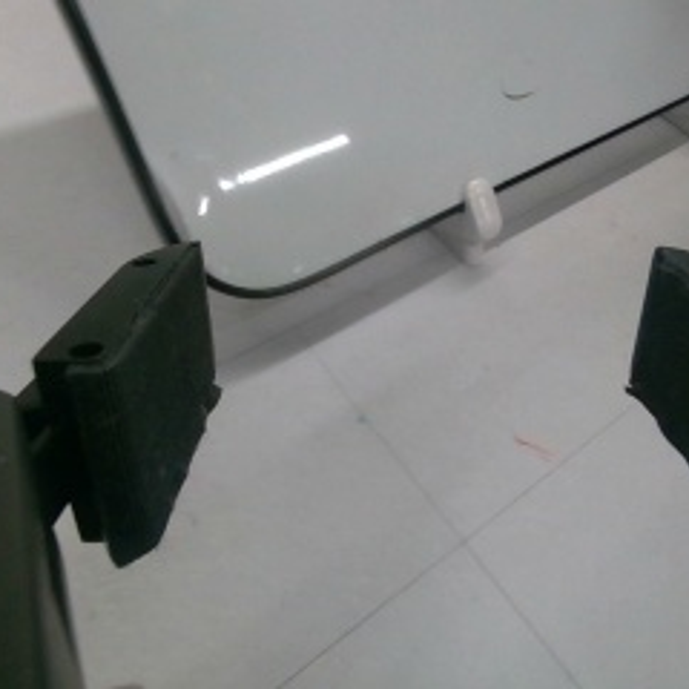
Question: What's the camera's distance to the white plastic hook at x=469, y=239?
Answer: 23.9 cm

